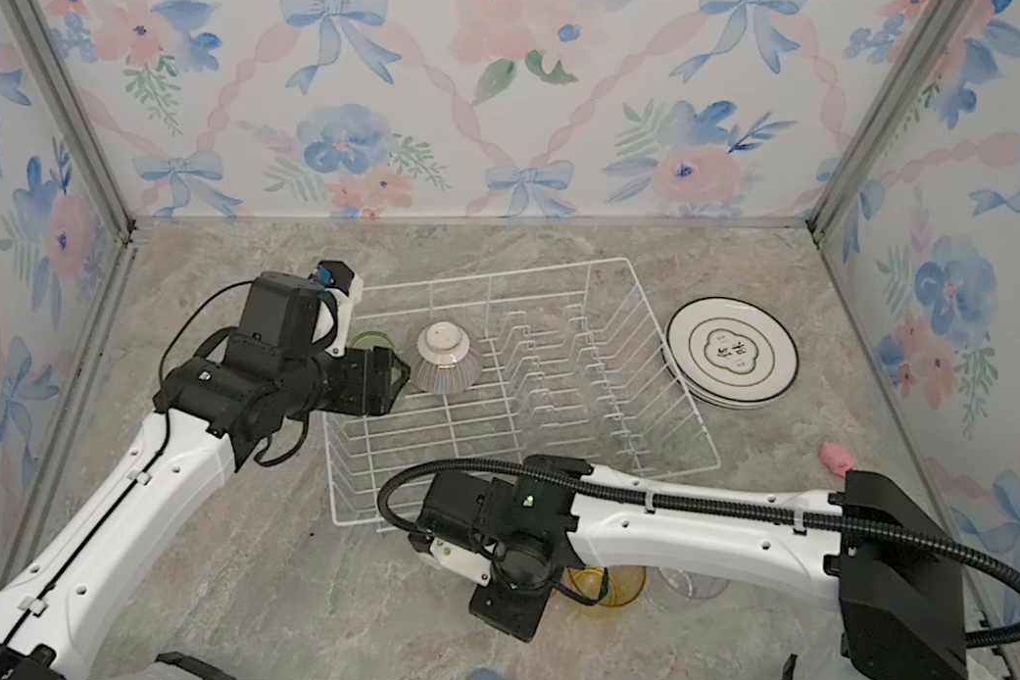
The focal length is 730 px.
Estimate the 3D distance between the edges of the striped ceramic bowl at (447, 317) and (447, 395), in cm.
10.4
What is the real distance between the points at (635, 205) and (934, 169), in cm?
42.0
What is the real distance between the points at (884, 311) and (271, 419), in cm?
96.3
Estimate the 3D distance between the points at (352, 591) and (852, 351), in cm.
78.6
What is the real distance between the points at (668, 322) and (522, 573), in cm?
53.2
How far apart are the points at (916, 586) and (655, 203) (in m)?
0.845
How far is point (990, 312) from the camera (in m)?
0.895
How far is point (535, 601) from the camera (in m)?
0.694
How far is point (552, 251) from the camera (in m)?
1.196
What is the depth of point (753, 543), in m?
0.475
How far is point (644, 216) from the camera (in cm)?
126.5
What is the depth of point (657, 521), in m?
0.513
